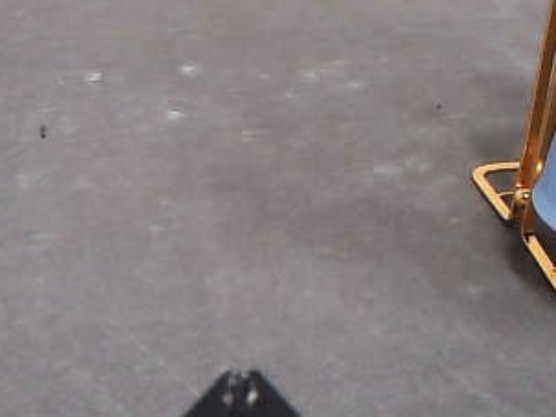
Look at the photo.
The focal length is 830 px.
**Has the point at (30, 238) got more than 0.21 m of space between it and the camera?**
Yes.

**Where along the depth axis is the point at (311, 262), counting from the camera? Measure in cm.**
36.4 cm.

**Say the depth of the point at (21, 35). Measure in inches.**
23.8 in.

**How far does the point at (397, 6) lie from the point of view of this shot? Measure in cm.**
65.7 cm.

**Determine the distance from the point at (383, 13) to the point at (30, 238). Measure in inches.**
14.5 in.

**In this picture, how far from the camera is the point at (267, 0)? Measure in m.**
0.672 m.

